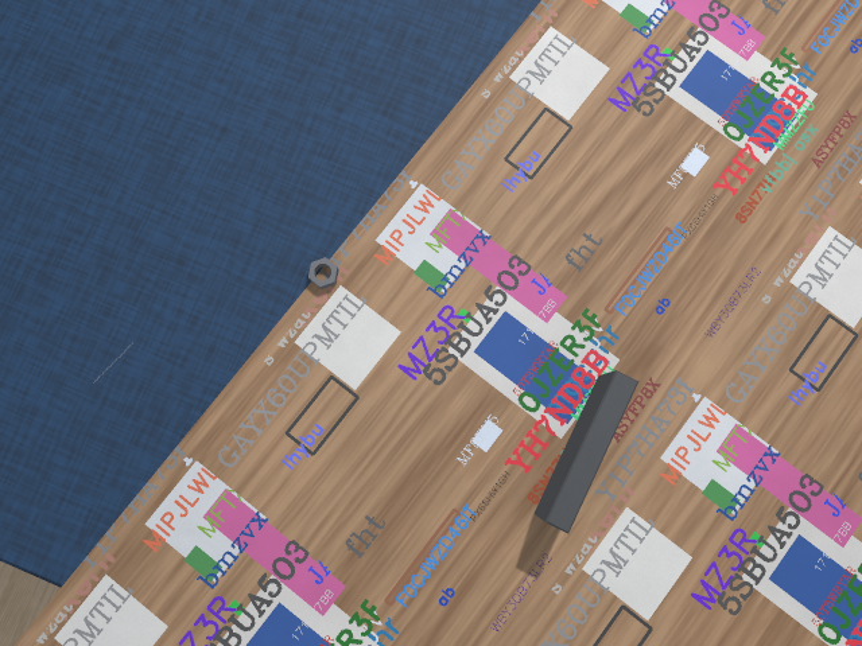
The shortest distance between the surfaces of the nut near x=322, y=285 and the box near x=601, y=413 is 133 millimetres.
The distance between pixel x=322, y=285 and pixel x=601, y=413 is 142 millimetres.
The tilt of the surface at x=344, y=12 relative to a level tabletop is 0 degrees.
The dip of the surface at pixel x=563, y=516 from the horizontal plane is 0 degrees.
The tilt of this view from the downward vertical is 8 degrees.
